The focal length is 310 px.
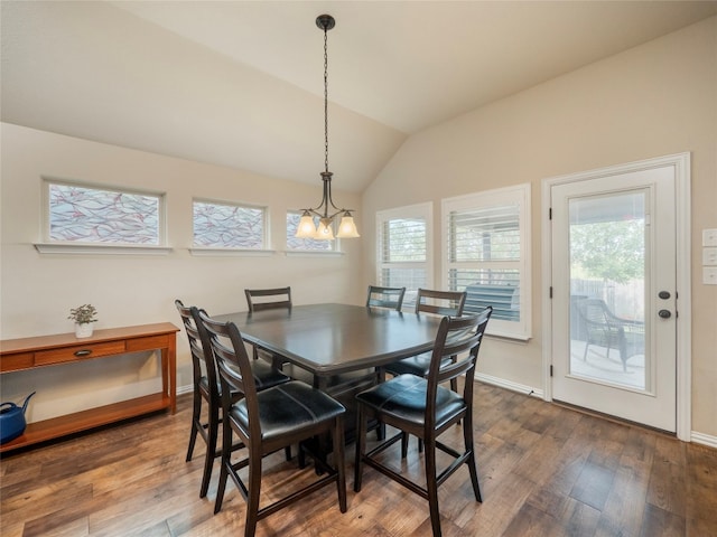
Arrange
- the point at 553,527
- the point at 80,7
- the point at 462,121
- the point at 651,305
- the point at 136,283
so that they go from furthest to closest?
1. the point at 462,121
2. the point at 136,283
3. the point at 651,305
4. the point at 80,7
5. the point at 553,527

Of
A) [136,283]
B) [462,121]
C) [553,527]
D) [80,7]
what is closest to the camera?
[553,527]

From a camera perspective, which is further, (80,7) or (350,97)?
(350,97)

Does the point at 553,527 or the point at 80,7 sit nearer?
the point at 553,527

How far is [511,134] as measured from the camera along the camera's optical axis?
3.01m

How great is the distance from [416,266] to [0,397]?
378 centimetres

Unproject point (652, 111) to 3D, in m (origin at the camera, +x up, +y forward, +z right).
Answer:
(1.15, 2.28, 2.15)

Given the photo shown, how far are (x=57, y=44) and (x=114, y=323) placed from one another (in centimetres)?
204

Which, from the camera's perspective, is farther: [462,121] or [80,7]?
[462,121]

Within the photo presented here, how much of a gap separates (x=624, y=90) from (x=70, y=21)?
3.87 meters

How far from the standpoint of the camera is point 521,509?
1.59m

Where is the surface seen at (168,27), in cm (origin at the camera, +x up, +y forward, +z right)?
(165, 213, -130)

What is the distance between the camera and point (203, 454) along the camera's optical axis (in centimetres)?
209

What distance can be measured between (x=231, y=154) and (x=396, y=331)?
2.56 metres

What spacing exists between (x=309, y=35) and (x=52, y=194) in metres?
2.36

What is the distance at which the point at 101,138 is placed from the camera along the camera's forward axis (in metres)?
2.59

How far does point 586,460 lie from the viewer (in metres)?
1.97

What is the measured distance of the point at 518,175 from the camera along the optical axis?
298 centimetres

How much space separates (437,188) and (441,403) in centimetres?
266

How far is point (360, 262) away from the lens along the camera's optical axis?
4633 mm

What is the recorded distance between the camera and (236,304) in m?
3.40

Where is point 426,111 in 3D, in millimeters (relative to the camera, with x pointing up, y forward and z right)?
(1667, 3309, 718)

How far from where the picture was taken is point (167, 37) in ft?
7.18
